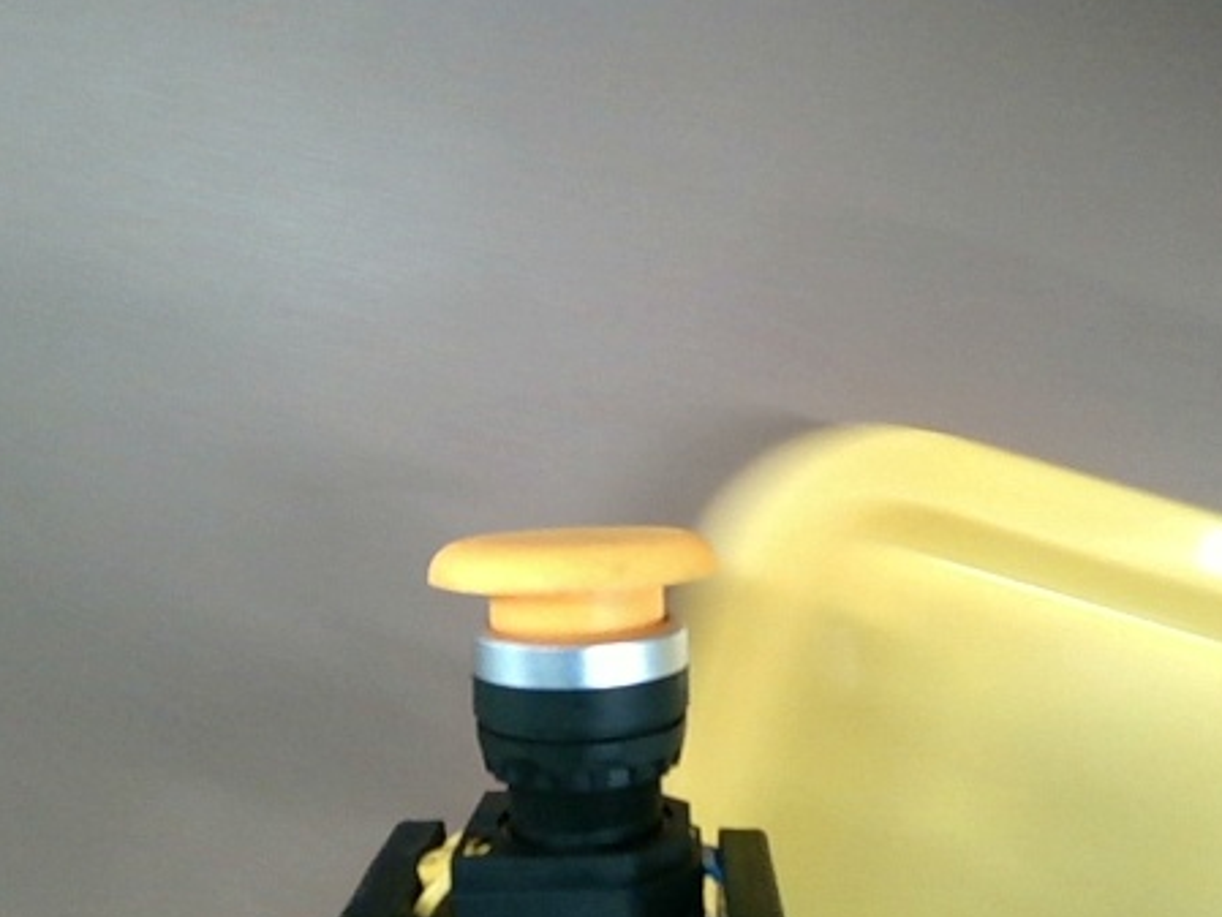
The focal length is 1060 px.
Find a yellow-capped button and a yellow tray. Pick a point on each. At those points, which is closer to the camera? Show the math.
Yellow-capped button: pixel (589, 580), depth ≈ 13.4 cm
Yellow tray: pixel (1166, 763), depth ≈ 23.0 cm
Depths: 13.4 < 23.0
Closer to the camera: yellow-capped button
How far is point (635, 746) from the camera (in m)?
0.134
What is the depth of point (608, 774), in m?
0.133
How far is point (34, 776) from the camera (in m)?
0.239
